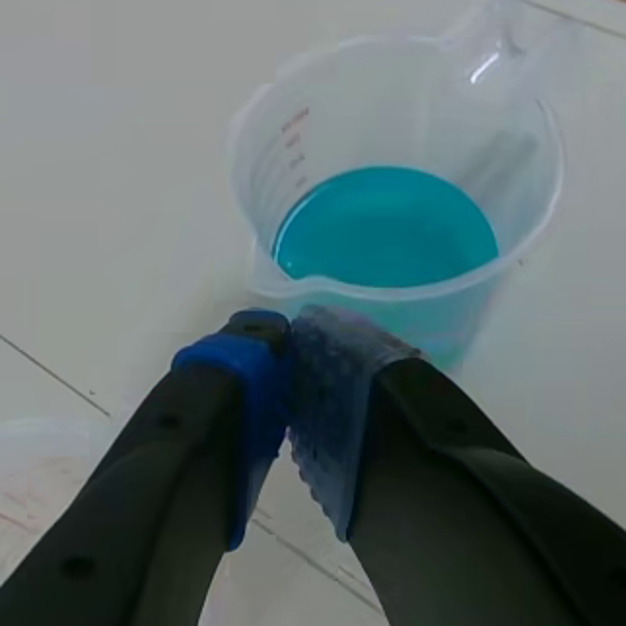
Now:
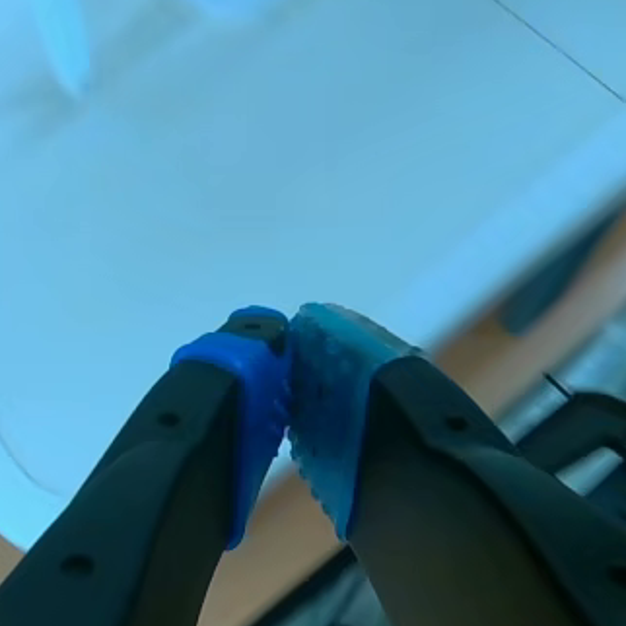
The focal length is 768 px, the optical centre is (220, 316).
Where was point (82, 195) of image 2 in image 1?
out of view
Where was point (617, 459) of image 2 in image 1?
out of view
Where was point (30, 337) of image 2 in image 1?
out of view
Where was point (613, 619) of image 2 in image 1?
on the gripper
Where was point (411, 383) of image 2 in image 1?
on the gripper
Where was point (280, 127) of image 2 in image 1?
out of view
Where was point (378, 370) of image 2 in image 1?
on the gripper
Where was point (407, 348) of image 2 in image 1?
on the gripper
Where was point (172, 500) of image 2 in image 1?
on the gripper
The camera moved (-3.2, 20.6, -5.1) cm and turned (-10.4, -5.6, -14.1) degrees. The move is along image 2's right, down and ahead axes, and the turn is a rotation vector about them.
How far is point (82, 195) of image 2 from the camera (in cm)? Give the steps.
Same point in image 1: out of view, so can't triangulate
Estimated depth ≈ 29.1 cm
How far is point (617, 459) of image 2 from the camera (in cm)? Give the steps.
Same point in image 1: out of view, so can't triangulate
Estimated depth ≈ 43.8 cm
